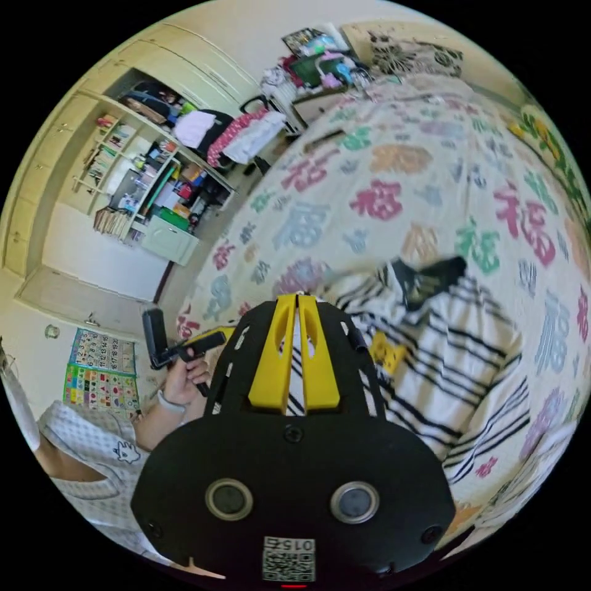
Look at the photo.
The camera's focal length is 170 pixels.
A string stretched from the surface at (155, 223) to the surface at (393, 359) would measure 224 centimeters.
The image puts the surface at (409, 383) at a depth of 22 centimeters.
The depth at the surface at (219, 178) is 162 centimeters.
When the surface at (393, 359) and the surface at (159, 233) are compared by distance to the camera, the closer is the surface at (393, 359).
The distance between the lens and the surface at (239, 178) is 183 centimeters.
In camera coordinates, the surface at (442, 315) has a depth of 22 centimeters.
